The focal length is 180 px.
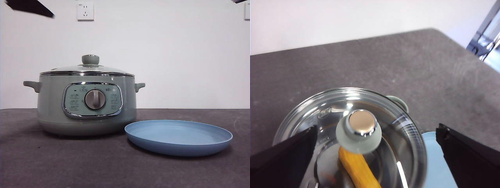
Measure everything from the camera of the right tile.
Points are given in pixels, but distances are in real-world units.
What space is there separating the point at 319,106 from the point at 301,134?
0.236 metres

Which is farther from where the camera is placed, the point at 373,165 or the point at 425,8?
the point at 425,8

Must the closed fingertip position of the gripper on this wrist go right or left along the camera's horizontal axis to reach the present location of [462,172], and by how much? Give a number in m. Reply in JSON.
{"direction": "right", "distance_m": 0.048}

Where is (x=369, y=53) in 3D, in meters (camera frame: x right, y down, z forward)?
(-0.032, -0.165, 0.721)

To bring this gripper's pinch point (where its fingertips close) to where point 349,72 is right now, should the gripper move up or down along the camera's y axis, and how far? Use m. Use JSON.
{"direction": "up", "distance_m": 0.100}

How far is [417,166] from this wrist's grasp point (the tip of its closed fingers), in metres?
0.197

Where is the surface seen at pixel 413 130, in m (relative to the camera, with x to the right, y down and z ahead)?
(0.067, 0.068, 0.336)

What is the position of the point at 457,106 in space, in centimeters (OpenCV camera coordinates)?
(27.6, 4.1, 61.6)

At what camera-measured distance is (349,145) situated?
256 millimetres

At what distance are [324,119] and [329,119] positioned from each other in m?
0.012

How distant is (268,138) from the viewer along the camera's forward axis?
1.326 feet

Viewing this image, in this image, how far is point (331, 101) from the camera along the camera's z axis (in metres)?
0.352

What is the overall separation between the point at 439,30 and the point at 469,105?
0.664 metres

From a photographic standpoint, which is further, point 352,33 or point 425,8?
point 425,8

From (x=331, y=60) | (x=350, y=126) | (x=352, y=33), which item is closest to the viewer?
(x=350, y=126)

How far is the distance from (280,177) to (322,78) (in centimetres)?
50.0

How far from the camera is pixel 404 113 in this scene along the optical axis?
0.359 metres

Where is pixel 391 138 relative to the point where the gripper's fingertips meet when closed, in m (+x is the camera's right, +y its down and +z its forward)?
(0.029, 0.067, 0.245)

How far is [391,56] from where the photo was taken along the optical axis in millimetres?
739

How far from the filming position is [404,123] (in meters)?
0.348

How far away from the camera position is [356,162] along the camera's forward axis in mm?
317

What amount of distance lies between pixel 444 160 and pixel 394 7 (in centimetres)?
64.3

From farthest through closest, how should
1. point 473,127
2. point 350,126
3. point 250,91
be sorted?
point 473,127 → point 250,91 → point 350,126

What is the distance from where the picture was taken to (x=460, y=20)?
1.177 m

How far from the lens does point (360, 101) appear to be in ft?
1.227

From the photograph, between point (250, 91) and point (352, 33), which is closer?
point (250, 91)

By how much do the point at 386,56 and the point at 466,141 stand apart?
2.163 feet
